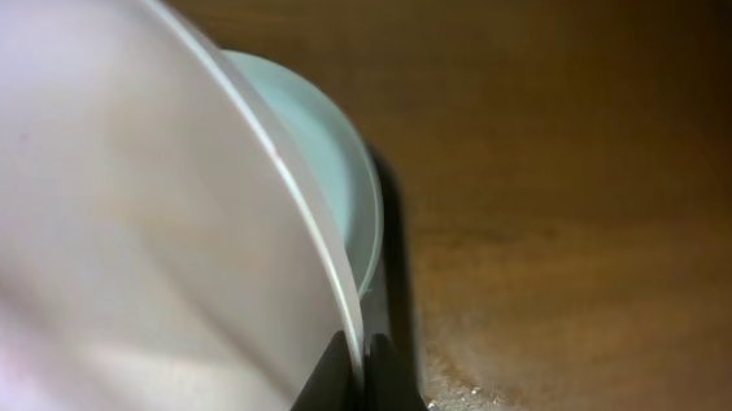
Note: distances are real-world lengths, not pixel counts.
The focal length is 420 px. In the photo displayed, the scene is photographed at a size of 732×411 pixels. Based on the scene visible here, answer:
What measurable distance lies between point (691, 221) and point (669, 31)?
206 millimetres

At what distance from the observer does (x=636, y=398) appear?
0.327m

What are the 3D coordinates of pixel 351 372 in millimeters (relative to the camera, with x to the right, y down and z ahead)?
(-3, 31, 77)

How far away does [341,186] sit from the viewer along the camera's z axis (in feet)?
0.896

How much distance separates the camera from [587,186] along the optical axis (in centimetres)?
35.9

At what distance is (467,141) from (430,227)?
7.9cm

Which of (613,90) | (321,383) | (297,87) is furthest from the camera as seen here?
(613,90)

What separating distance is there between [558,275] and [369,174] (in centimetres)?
17.8

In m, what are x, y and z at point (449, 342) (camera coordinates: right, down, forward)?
(0.057, 0.094, 0.291)

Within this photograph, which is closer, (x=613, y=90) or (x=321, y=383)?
(x=321, y=383)

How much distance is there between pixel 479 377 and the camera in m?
0.291

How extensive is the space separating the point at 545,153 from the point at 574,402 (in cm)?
19.3

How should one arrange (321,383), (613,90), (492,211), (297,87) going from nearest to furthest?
(321,383), (297,87), (492,211), (613,90)

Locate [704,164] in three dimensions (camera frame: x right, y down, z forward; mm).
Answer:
(330, -40, 411)

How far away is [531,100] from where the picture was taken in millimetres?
362

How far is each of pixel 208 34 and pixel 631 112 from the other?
37.7cm

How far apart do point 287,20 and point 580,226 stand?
0.933 ft

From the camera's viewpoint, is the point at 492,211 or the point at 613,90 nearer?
the point at 492,211

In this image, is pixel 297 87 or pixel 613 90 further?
pixel 613 90

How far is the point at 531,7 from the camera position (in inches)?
15.29

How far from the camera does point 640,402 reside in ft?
1.073

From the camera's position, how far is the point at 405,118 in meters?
0.320

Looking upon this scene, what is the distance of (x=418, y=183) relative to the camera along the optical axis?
1.021 feet
